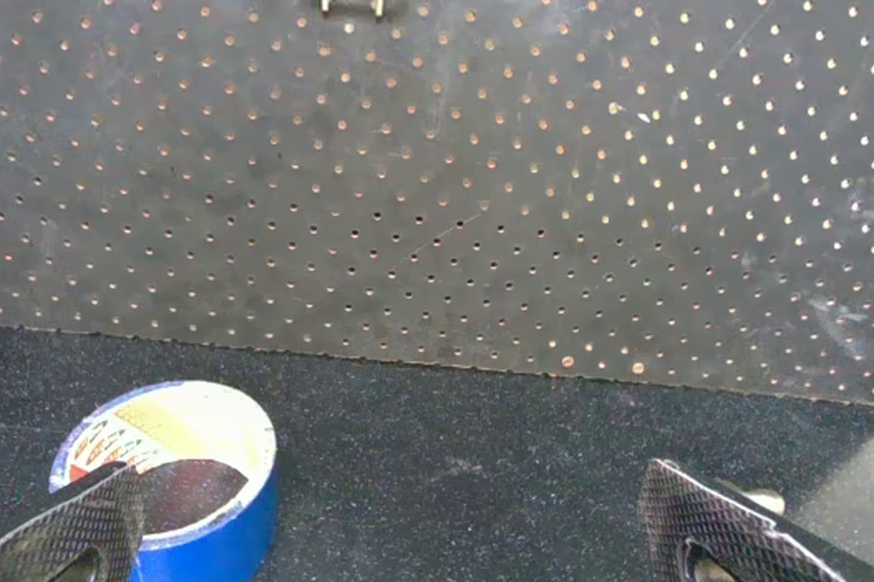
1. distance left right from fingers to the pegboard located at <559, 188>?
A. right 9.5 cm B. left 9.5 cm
A
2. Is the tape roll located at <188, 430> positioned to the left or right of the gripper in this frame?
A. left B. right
A
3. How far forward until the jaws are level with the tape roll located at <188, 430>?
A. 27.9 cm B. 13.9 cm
B
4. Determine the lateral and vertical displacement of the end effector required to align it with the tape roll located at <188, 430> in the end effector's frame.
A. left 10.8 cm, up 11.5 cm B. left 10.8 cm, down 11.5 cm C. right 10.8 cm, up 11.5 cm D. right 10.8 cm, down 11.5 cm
B
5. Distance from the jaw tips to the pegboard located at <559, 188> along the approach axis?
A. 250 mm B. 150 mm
A
